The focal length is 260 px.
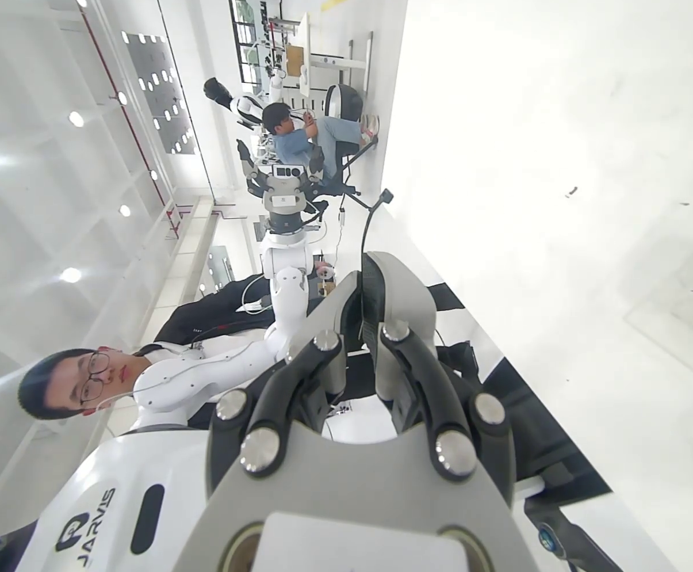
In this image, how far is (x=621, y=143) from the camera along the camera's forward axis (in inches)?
7.17

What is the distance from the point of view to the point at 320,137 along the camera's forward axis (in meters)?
2.16

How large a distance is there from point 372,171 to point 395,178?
6.932 feet

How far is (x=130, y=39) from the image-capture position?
4.27m

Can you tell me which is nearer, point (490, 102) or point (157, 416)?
point (490, 102)

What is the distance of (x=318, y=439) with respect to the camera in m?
0.06

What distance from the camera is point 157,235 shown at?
519.2 centimetres

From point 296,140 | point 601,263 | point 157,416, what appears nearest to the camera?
point 601,263

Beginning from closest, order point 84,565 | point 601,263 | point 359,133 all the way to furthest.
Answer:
point 601,263
point 84,565
point 359,133

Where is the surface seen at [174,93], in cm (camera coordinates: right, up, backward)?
(-325.4, 367.6, -481.9)

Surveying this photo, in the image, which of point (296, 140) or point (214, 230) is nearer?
point (296, 140)

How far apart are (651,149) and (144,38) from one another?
22.603 feet

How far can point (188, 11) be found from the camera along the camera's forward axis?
4161 mm

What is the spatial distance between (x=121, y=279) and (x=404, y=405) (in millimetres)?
5738

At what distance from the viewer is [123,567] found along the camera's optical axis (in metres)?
0.35

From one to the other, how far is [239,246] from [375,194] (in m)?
4.42

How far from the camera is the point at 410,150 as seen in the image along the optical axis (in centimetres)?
49.4

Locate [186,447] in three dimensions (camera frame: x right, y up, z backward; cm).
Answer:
(-26.0, -26.2, -45.7)

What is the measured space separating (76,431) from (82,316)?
1.54m

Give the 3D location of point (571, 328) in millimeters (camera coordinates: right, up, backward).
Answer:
(220, -40, -241)

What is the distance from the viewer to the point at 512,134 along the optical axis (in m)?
0.27

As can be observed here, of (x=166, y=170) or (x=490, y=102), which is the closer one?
(x=490, y=102)

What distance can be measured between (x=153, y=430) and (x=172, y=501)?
15.8 cm
